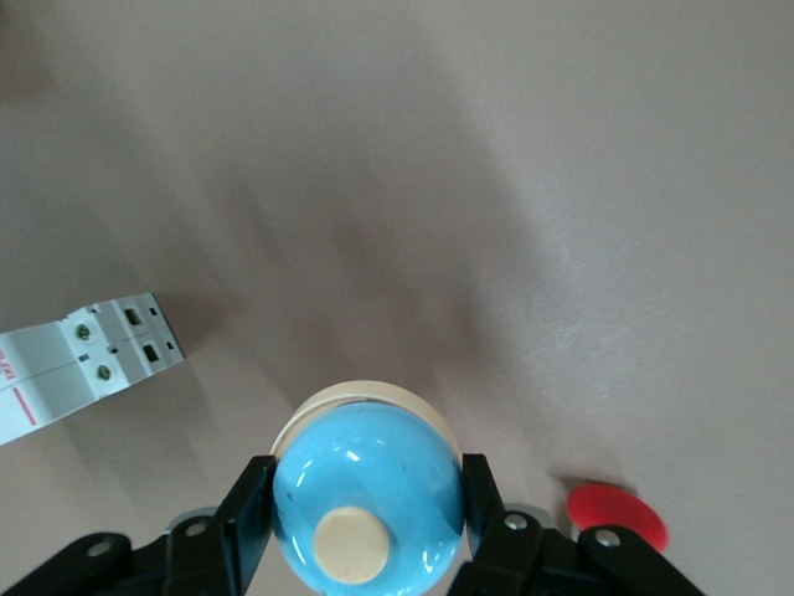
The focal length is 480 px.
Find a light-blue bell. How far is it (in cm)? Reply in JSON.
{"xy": [360, 477], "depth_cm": 12.5}
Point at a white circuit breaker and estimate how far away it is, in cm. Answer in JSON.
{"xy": [86, 360], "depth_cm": 18.3}
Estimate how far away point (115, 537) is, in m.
0.107
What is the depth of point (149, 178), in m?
0.215
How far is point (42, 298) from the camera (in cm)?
23.1
